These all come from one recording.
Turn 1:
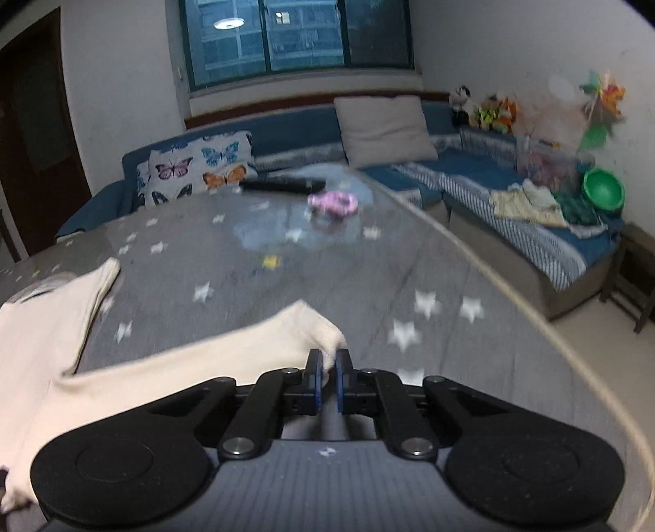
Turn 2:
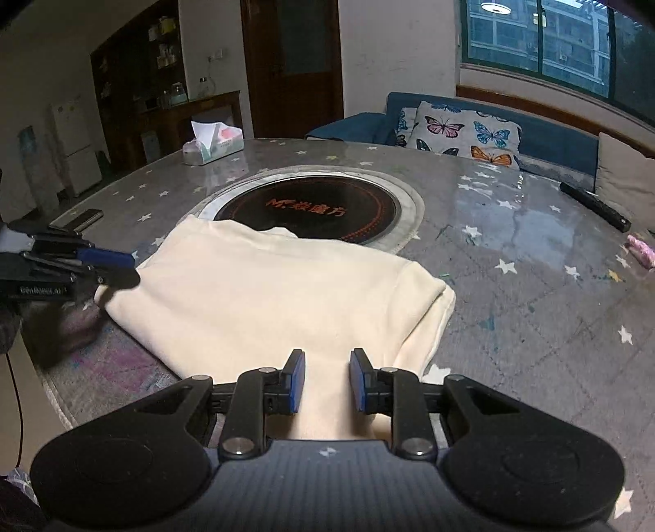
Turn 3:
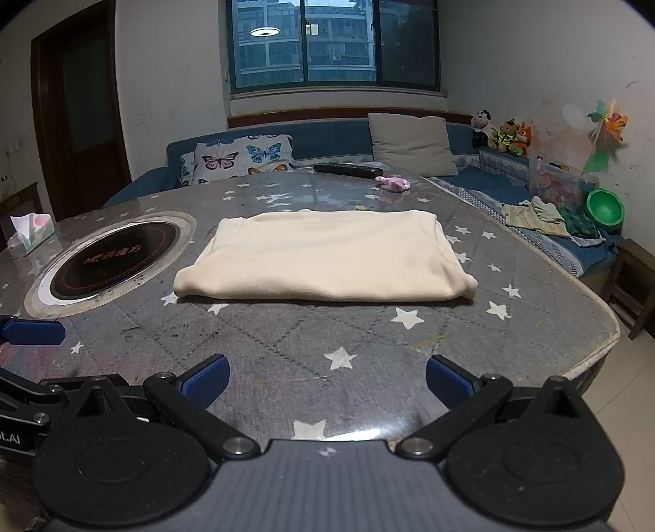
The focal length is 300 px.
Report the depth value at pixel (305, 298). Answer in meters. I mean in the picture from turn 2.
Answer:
0.204
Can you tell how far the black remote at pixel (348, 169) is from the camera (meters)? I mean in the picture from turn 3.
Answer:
0.632
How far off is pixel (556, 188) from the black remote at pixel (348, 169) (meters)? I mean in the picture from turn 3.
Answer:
1.433
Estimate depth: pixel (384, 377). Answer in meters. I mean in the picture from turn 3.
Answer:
0.192
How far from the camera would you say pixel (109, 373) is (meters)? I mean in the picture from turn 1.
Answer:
0.170
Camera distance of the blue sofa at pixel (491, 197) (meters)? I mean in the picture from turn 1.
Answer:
1.165
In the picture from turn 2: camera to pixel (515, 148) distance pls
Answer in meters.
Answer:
1.226
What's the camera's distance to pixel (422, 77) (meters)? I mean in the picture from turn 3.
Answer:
2.428
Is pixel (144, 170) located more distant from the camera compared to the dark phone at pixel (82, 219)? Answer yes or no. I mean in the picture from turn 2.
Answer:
yes
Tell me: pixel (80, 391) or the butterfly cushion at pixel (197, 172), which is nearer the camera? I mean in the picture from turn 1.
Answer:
pixel (80, 391)
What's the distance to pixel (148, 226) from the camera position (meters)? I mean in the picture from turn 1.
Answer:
0.434
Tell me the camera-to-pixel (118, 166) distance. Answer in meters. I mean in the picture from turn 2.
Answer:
3.451
